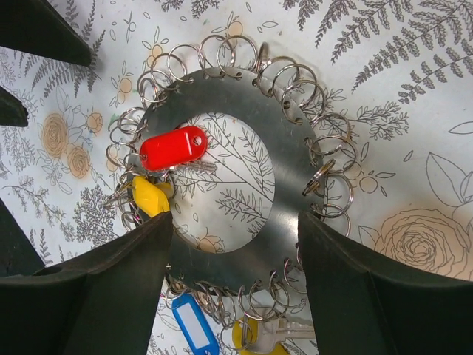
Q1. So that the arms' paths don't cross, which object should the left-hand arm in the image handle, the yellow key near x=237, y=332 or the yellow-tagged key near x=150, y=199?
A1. the yellow-tagged key

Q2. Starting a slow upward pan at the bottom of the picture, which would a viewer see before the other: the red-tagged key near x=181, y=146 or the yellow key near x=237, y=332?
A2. the yellow key

